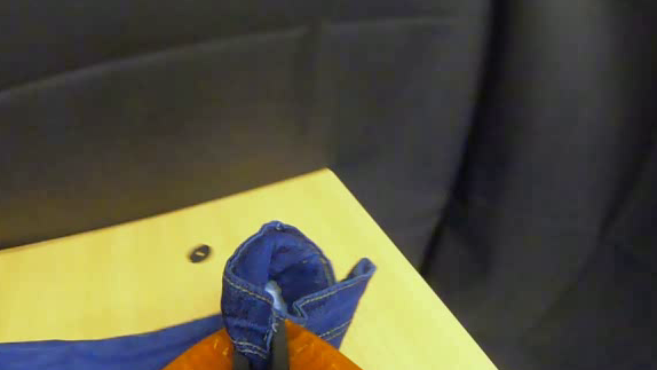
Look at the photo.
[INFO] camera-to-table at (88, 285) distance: 35.0 cm
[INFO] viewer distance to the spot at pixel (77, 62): 22.5 cm
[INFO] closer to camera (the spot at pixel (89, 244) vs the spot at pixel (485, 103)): the spot at pixel (89, 244)
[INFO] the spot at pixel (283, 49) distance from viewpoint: 31.7 cm
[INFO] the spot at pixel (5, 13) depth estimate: 16.1 cm
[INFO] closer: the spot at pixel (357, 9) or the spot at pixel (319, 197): the spot at pixel (357, 9)
